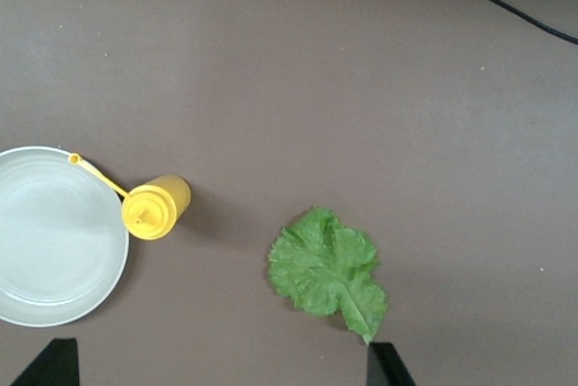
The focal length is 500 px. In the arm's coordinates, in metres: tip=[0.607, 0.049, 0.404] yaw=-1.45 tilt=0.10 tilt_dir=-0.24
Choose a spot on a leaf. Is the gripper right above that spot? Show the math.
Leaf: pixel (323, 261)
Going straight down, the gripper lands at: (234, 217)
Error right in the picture ≈ 0.101 m
Error up in the picture ≈ -0.050 m
Picture right, in the arm's axes = (cos(yaw), sin(yaw)) = (cos(-1.45), sin(-1.45)) = (0.121, -0.993)
Picture up, in the arm's axes = (-sin(yaw), cos(yaw)) = (0.993, 0.121)
Move = error right × picture right + error up × picture up = 0.101 × (0.121, -0.993) + (-0.050) × (0.993, 0.121) = (-0.037, -0.106) m
Target = tip + move = (0.607, 0.049) + (-0.037, -0.106) = (0.570, -0.057) m
Distance to move = √((-0.037)² + (-0.106)²) = 0.112 m
Lined up (within 0.02 m)? 0.112 ≥ 0.02, so no
